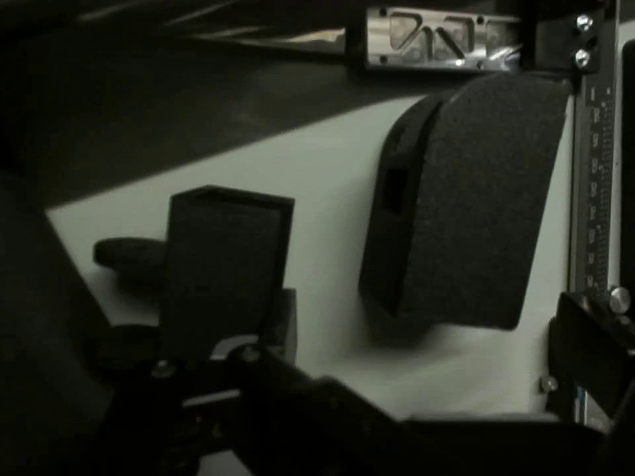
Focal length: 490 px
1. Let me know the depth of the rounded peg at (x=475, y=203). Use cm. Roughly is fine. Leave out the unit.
15
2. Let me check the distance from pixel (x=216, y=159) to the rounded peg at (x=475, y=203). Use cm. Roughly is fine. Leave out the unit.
9
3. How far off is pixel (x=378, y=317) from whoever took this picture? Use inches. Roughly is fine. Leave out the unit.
8
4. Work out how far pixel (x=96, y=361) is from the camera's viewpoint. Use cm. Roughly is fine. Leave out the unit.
16
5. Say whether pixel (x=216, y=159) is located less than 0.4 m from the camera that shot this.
Yes
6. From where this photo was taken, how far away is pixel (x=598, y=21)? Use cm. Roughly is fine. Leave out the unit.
18
